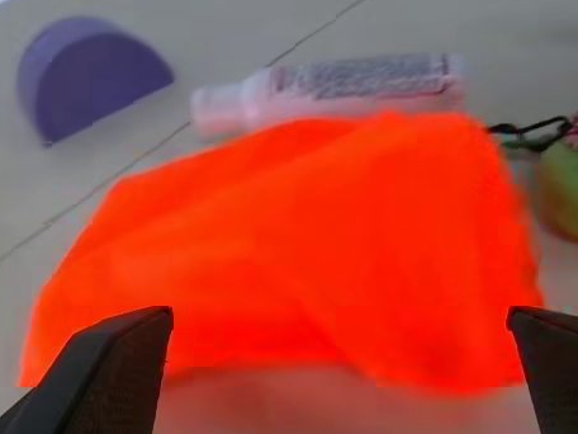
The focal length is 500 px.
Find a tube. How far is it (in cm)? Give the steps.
Location: (328, 83)
Edge pixels: (191, 107), (463, 77)
Size in pixels = √((463 − 191)² + (107 − 77)²) = 274 px
True size ≈ 14.1 cm
Depth = focal length × true size ÷ size in pixels = 500 × 14.1 ÷ 274 = 25.7 cm
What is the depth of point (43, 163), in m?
0.33
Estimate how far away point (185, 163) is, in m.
0.23
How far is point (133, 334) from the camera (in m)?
0.08
